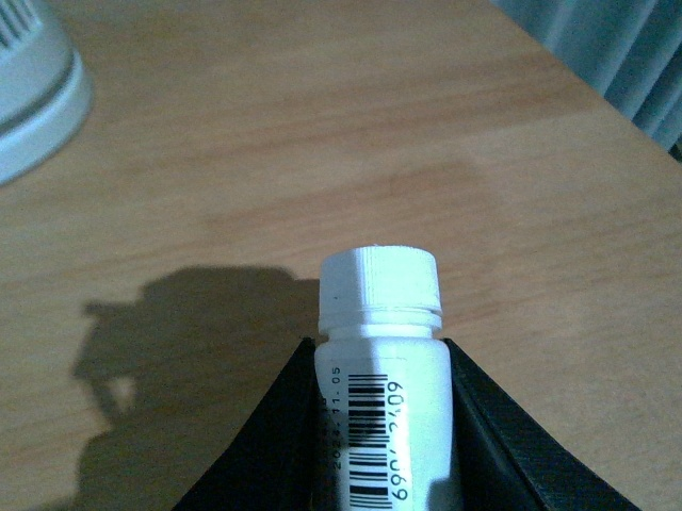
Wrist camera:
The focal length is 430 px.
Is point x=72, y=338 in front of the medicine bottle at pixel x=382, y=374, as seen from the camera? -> No.
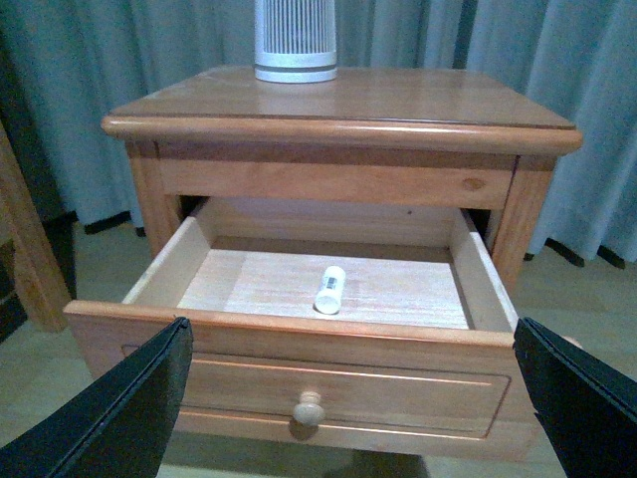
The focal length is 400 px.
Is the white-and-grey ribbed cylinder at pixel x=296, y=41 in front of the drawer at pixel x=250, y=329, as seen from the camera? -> No.
